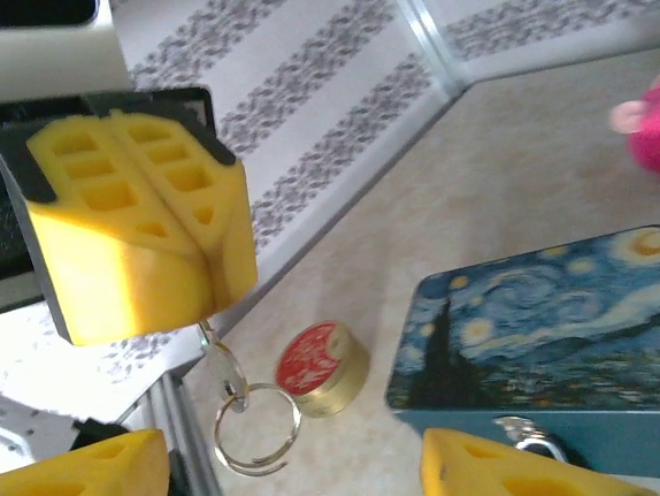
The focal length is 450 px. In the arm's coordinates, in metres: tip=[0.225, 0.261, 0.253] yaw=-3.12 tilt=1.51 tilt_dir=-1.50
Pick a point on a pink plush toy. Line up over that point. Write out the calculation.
Pink plush toy: at (635, 120)
Going straight down, the gripper lands: below the image
Error right in the image ≈ 0.227 m
Error up in the image ≈ 0.319 m
Image right, in the arm's axes = (cos(yaw), sin(yaw)) = (cos(-3.12), sin(-3.12)) = (-1.000, -0.022)
Image up, in the arm's axes = (-sin(yaw), cos(yaw)) = (0.022, -1.000)
Move = error right * image right + error up * image up = 0.227 * (-1.000, -0.022) + 0.319 * (0.022, -1.000) = (-0.220, -0.324) m
Target = tip + move = (0.225, 0.261) + (-0.220, -0.324) = (0.005, -0.063) m
Length of the move = sqrt((-0.220)^2 + (-0.324)^2) = 0.392 m
Lined up before the move (within 0.02 m)? 0.392 >= 0.02, so no
